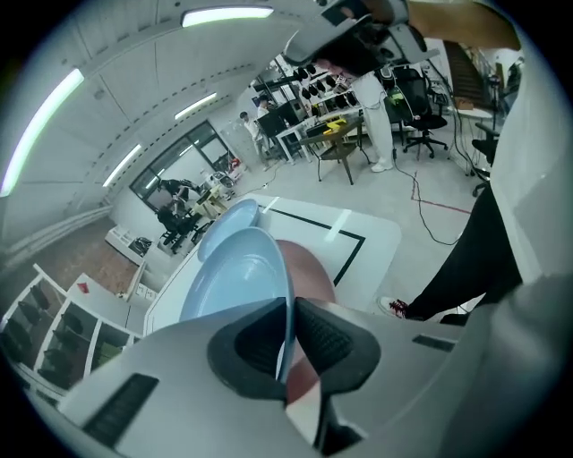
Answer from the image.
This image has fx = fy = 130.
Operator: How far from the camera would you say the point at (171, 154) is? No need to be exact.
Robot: 333 cm
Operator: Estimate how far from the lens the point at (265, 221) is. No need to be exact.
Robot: 37 cm
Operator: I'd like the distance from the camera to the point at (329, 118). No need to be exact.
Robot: 212 cm
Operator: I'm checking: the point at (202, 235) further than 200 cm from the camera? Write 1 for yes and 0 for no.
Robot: 1
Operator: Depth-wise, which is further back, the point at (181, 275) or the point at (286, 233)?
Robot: the point at (181, 275)
